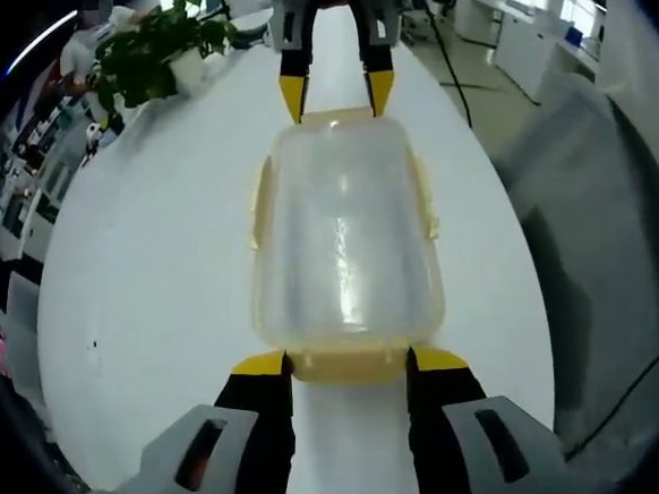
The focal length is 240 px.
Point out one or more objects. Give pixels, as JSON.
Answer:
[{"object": "lidded clear plastic food container", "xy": [347, 238]}]

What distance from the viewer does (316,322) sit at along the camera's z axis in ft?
0.561

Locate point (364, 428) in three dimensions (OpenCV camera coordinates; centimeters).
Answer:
(2.5, 14.9, 15.4)

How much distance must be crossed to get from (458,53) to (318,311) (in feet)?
10.348

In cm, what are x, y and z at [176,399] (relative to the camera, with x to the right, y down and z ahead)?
(-16.7, 16.2, 17.8)

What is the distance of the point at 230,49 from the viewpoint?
21.20 inches

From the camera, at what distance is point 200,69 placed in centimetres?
37.4

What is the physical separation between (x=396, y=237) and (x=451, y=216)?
0.248 feet

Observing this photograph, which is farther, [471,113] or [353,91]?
[471,113]

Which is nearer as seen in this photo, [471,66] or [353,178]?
[353,178]

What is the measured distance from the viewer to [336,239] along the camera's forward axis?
7.55 inches

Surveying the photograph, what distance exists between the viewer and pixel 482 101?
4.624 ft

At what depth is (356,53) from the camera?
15.11 inches

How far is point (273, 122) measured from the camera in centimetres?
30.9

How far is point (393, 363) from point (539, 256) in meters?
0.243

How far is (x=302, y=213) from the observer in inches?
8.07

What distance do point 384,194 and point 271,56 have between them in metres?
0.522

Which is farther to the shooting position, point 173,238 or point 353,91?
point 353,91
